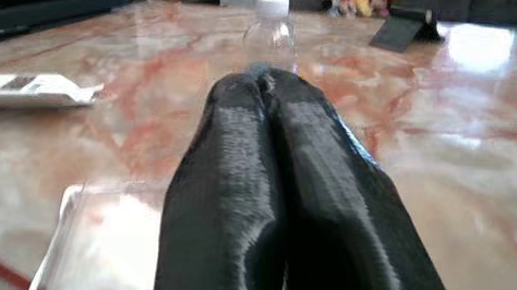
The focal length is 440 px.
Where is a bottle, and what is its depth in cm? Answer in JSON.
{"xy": [269, 41], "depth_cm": 39.4}
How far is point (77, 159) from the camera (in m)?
0.410
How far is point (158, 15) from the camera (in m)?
1.018
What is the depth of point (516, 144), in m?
0.413
